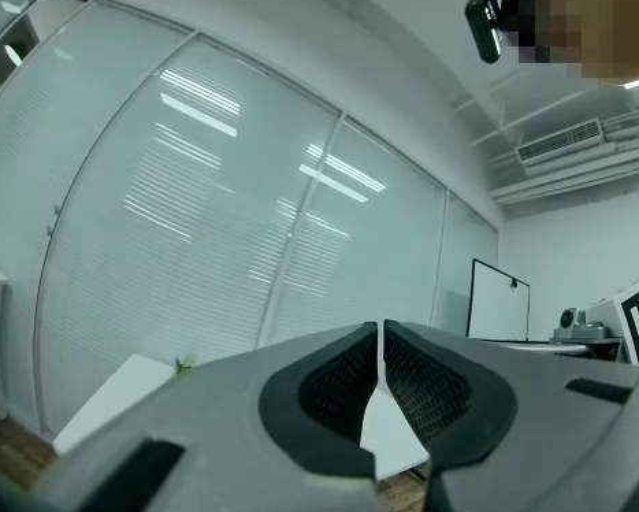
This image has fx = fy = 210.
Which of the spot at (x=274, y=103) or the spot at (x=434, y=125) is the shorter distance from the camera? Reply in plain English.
It looks like the spot at (x=274, y=103) is nearer.
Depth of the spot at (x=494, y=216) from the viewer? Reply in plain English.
Somewhere near 1.79 meters.
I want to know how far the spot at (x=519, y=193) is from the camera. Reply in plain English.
About 1.48 meters from the camera.
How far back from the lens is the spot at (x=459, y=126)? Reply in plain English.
About 1.61 meters from the camera.
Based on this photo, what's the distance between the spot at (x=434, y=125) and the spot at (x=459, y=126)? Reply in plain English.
Best guess: 0.51 meters.
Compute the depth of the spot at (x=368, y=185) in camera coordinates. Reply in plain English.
I'd estimate 1.20 meters.
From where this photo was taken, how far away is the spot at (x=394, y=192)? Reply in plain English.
Roughly 1.28 meters.
